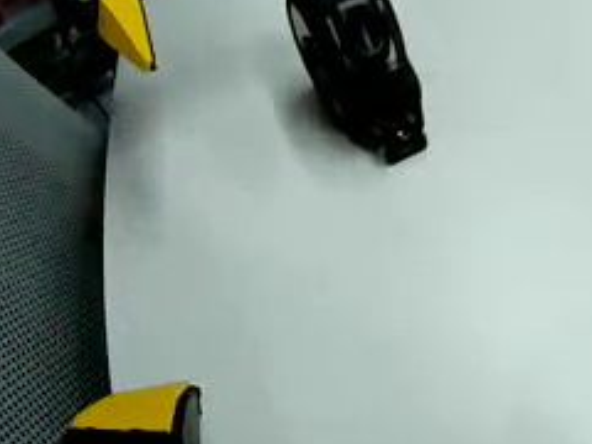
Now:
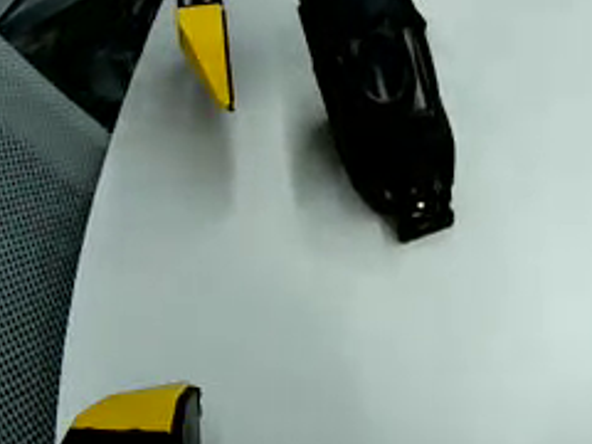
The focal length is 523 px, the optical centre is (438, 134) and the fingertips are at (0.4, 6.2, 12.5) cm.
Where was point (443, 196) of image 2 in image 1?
[417, 125]
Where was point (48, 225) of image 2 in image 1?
[63, 218]
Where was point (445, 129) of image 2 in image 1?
[413, 77]
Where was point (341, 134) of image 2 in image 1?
[328, 90]
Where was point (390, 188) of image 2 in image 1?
[377, 123]
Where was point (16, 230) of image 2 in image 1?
[34, 224]
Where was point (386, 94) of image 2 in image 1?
[371, 48]
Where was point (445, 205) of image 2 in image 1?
[419, 132]
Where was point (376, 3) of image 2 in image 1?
out of view
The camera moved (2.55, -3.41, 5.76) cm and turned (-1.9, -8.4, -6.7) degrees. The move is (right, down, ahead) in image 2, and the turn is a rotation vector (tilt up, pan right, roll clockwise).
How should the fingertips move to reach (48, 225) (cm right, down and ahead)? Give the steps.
Same point in image 1: (63, 218)
Lens distortion: too large to triangulate
Estimated depth: about 23.6 cm
Right of the camera: about -22.4 cm
Down from the camera: about 5.2 cm
From the fingertips = (right, down, depth) - fingertips = (-22.4, 5.2, 23.6) - (0.4, 6.2, 12.5) = (-22.8, -1.0, 11.1) cm
Between the fingers? no
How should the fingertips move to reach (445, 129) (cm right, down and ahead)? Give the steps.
Same point in image 1: (413, 77)
Lens distortion: small
With the camera's turn undone = (413, 77) rotated by (1.9, 8.4, 6.7) degrees = (498, 61)
Shift in y = 61 - 129 = -68 px
Pixels from centre = 61 - 134 = -73 px
Depth = (focal length * move down - pixels from centre * move ahead) / shift = (523 * (-3.41) - (-73) * 5.76) / (-68) = (-1783.43 - (-420.48)) / (-68) = -1362.95 / (-68) = 20.0 cm
Right of the camera = (x - centre x) * depth / focal length = (445 - 438) * 20.0 / 523 = 0.3 cm
Down from the camera = (y - centre y) * depth / focal length = (129 - 134) * 20.0 / 523 = -0.2 cm
From the fingertips = (right, down, depth) - fingertips = (0.3, -0.2, 20.0) - (0.4, 6.2, 12.5) = (-0.1, -6.4, 7.5) cm
Between the fingers? no
